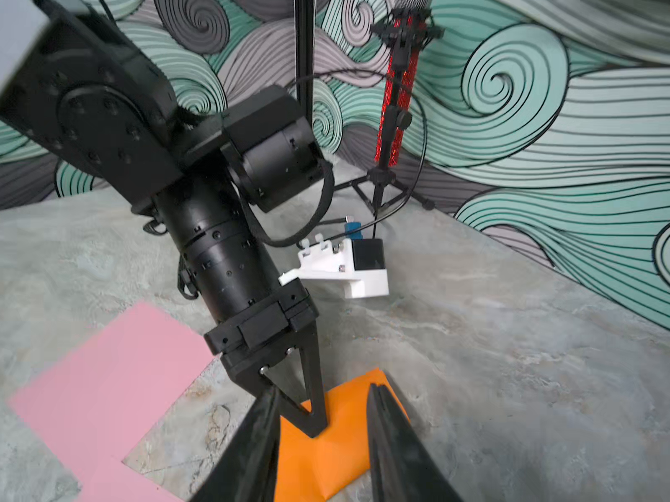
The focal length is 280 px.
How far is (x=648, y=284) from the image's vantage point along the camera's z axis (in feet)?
1.183

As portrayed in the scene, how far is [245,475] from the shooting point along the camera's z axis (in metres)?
0.063

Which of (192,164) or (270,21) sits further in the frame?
(270,21)

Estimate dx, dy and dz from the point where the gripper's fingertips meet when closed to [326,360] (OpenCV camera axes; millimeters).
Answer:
(-4, 47, 172)

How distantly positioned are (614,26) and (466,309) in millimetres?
323

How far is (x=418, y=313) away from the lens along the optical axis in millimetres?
321

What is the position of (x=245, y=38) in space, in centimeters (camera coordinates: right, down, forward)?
(-19.1, -42.2, 58.4)

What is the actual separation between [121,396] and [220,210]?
0.591 ft

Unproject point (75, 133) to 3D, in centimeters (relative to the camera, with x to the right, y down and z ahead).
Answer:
(-13.7, -5.8, 14.0)

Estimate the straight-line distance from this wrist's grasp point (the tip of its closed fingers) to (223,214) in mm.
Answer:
139

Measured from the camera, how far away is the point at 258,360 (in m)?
0.189

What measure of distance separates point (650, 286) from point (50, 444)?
62.0cm

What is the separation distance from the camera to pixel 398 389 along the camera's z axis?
25.2cm

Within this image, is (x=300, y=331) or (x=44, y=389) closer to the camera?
(x=300, y=331)

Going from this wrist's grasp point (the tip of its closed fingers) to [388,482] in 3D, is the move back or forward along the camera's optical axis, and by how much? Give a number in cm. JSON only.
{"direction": "back", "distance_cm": 2.4}

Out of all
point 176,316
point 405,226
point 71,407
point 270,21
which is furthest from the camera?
point 270,21

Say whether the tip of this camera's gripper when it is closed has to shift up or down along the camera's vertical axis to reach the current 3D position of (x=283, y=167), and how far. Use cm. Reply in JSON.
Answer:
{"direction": "up", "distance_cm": 10.3}

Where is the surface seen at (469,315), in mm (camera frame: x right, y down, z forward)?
(149, 67, 326)

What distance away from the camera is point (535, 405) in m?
0.252

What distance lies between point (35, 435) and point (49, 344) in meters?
0.092

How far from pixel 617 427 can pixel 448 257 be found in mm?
218

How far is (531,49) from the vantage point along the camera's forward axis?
370 millimetres

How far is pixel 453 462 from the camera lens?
21.4cm

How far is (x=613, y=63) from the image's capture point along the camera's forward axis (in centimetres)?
32.3

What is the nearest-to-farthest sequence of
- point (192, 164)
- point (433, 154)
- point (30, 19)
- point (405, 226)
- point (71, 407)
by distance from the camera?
point (30, 19)
point (192, 164)
point (71, 407)
point (405, 226)
point (433, 154)

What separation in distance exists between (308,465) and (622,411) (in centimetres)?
26.8

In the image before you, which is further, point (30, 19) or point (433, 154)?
point (433, 154)
